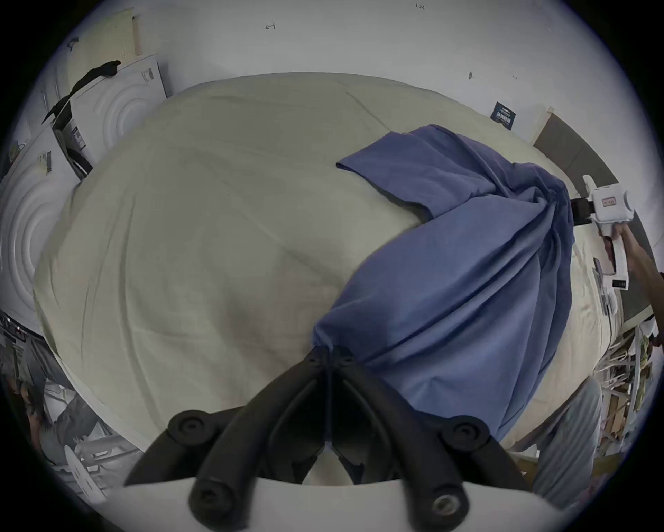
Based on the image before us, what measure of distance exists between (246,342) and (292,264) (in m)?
0.061

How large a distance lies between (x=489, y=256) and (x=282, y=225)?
17.4 centimetres

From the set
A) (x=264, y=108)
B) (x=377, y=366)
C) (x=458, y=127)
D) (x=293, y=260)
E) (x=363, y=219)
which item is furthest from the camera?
(x=458, y=127)

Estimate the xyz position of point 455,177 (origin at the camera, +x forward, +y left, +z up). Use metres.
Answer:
(0.170, -0.132, 0.095)

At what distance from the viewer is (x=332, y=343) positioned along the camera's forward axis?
0.366ft

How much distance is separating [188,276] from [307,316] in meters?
0.096

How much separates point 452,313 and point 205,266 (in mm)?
183

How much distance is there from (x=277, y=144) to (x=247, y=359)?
0.223 m

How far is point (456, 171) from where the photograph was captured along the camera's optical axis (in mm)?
184

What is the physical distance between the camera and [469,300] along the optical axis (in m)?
0.123

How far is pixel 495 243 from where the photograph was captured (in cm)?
13.2

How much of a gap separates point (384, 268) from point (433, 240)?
0.047 metres

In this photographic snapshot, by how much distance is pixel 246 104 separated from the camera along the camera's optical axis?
0.278 m

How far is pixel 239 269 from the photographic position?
0.129 metres

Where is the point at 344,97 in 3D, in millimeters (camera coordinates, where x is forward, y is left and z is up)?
(314, -26, 359)

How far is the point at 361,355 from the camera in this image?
4.40 inches

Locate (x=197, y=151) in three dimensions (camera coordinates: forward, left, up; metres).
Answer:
(0.197, 0.186, 0.159)

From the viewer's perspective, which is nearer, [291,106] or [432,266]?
[432,266]

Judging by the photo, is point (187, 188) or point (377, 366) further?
point (187, 188)

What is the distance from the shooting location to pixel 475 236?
5.26 inches

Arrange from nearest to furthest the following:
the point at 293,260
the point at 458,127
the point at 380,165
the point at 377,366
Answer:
the point at 377,366 → the point at 293,260 → the point at 380,165 → the point at 458,127

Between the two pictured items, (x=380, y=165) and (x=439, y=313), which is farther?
(x=380, y=165)

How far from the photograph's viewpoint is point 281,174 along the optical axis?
6.86 inches
